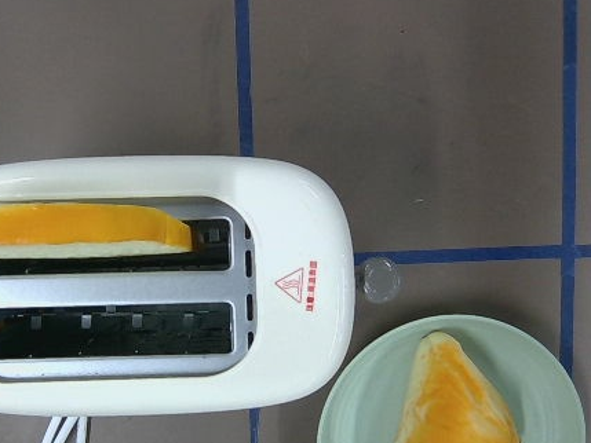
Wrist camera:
1. the point at 86,227 or the point at 126,26 nearer to camera
The point at 86,227.
2. The point at 558,315 and the point at 86,227: distance (cm)?
39.3 cm.
3. Tell me if the point at 524,88 is nearer to the camera than 80 cm. Answer yes or no.
Yes.
4. distance the point at 498,288 and the point at 458,117
Give it in cm.
13.2 cm.
5. What's the depth to the point at 558,315 (cm)?
50.2 cm.
6. Depth to the point at 458,117, please. Give it in cm.
48.7 cm.
7. camera to the point at 498,288 distance pls
Give it in cm.
49.7 cm.
